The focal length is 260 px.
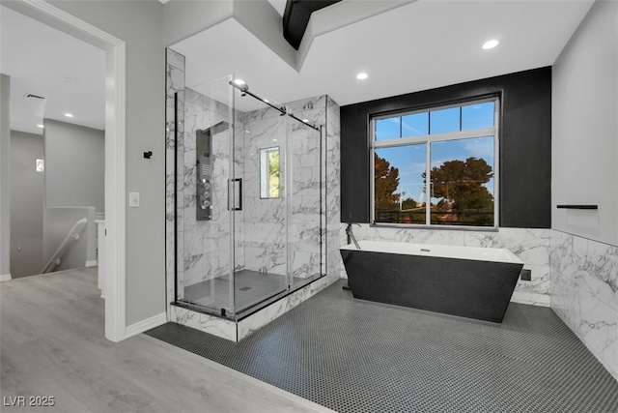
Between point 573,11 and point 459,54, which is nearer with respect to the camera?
point 573,11

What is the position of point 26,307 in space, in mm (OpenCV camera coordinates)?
(-2993, 1064, 2783)

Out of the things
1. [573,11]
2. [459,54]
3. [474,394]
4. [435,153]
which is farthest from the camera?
[435,153]

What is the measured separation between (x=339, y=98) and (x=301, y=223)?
1911 mm

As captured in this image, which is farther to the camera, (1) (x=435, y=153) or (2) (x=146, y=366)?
(1) (x=435, y=153)

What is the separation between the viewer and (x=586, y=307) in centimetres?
210

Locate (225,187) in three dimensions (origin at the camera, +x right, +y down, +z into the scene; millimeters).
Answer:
(-888, -205, 2793)

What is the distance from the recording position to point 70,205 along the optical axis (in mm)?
5508

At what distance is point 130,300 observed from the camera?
2.24 metres

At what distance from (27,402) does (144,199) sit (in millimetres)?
1452

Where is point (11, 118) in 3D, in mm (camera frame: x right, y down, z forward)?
(-5573, -1644, 4914)

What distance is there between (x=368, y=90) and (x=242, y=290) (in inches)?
119

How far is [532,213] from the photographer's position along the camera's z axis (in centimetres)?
302

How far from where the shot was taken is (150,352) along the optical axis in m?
1.98

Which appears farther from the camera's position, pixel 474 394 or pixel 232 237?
pixel 232 237

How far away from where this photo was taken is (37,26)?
2.45 m

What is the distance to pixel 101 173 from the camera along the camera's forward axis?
6004 millimetres

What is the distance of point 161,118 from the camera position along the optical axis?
2.48 m

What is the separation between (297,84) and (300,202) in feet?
5.18

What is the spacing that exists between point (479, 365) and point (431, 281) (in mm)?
920

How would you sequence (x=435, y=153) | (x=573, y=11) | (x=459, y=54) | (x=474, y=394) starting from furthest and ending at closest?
(x=435, y=153)
(x=459, y=54)
(x=573, y=11)
(x=474, y=394)

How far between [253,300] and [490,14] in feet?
10.6

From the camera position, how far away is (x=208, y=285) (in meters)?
2.75
